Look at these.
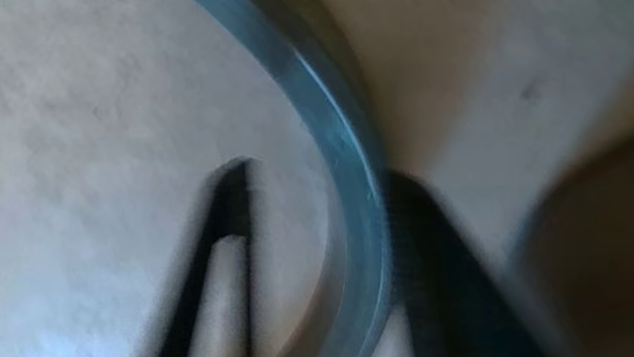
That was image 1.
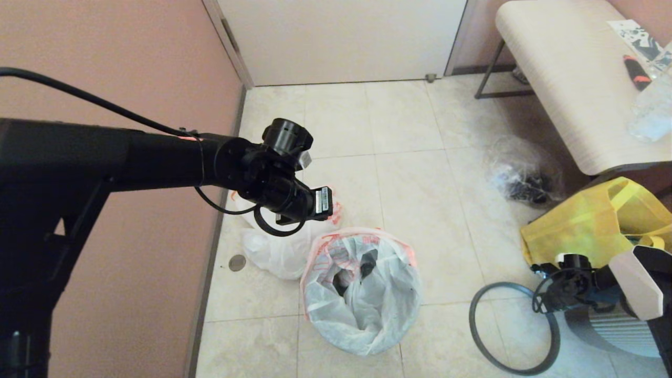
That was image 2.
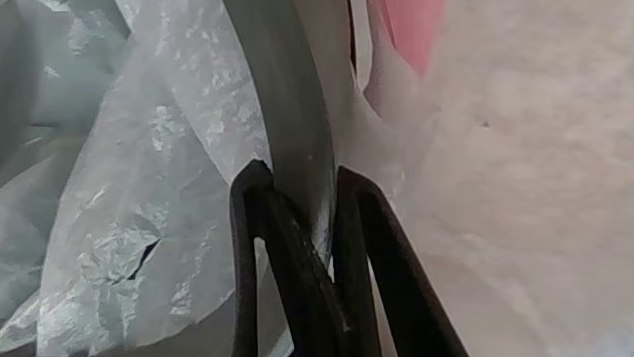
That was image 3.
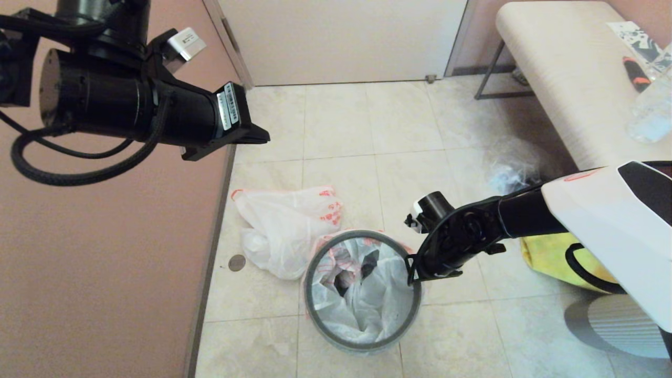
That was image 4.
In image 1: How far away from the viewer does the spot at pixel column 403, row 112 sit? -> Approx. 14.8 cm.
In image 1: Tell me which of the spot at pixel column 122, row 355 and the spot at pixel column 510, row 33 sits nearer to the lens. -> The spot at pixel column 510, row 33.
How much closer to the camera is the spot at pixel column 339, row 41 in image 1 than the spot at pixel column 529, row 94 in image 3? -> 29.3 cm.
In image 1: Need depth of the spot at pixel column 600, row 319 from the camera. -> Approx. 14.4 cm.
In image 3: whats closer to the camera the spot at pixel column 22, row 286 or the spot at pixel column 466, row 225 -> The spot at pixel column 22, row 286.
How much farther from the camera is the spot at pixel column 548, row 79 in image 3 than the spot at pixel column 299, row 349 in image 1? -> 23.7 cm.
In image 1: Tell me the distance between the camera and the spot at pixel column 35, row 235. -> Approx. 15.3 cm.
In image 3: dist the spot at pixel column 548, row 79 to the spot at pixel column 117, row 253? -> Approx. 31.9 cm.
